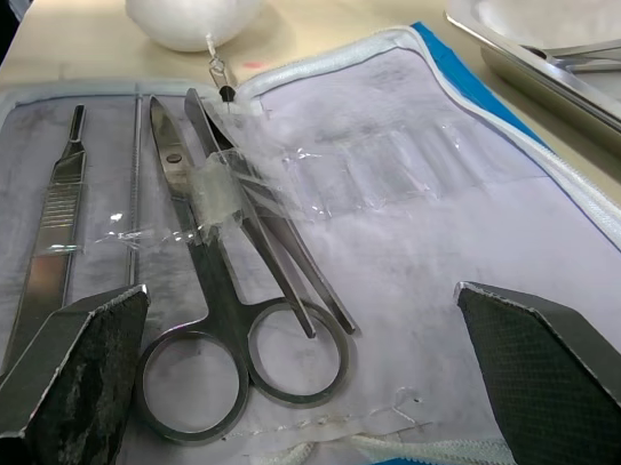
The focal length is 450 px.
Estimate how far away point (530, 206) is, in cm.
12.4
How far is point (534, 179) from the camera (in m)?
0.132
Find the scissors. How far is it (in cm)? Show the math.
Location: (230, 322)
Edge pixels: (137, 405), (294, 290)
Size in the image = √((294 - 137)² + (405 - 290)²) = 195 px
True size ≈ 4.4 cm
Distance from the camera = focal length × true size / size in the image = 450 × 4.4 / 195 = 10.2 cm
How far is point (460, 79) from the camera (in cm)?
17.8
